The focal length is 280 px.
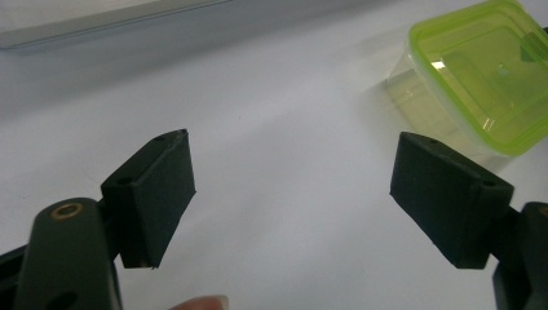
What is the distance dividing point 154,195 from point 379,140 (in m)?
0.180

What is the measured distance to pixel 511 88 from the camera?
212mm

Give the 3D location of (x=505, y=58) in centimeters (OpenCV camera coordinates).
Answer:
(18.7, -7.8, 22.4)

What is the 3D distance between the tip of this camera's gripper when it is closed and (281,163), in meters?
0.072

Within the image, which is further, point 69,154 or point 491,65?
point 491,65

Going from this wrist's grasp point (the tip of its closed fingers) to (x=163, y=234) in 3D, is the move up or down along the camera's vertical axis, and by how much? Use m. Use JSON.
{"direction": "down", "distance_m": 0.021}

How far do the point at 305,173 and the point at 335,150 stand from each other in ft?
0.101

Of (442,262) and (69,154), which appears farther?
(442,262)

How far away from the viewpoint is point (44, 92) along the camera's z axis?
159mm

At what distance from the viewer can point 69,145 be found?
0.152 m

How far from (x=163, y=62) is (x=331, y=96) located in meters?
0.124

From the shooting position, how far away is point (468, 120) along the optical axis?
0.615ft

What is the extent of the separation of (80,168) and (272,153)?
0.356 ft

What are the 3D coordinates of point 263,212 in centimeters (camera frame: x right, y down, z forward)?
(-0.7, 3.4, 16.7)

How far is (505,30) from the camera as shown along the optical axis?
0.239m

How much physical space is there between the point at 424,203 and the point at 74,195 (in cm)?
16.1

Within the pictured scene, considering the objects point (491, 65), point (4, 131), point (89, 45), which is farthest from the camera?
point (491, 65)

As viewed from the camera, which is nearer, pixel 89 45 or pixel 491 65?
pixel 89 45

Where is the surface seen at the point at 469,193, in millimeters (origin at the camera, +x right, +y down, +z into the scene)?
(52, 10, 74)

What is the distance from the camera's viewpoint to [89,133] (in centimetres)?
15.8

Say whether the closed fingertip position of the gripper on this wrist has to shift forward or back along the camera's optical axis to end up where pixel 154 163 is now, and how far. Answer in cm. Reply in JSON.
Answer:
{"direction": "back", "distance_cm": 3.3}

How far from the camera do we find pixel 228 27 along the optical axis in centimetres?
21.7

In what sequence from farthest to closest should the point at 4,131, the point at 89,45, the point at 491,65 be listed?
the point at 491,65, the point at 89,45, the point at 4,131

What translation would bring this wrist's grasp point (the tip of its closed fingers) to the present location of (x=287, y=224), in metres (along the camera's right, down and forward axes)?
(-0.002, 0.039, 0.057)

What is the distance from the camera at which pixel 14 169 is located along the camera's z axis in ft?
0.462

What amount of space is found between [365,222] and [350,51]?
0.149m

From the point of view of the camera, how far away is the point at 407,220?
0.194m
